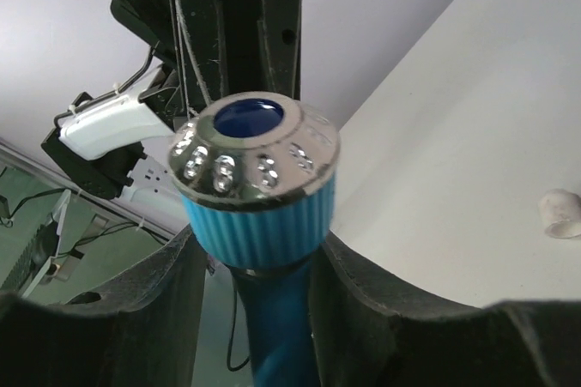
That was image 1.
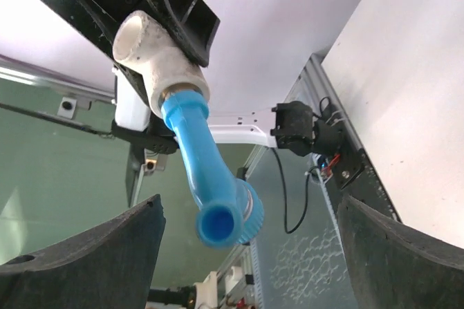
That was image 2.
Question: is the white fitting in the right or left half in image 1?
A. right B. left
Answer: A

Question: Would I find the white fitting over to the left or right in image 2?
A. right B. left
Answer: B

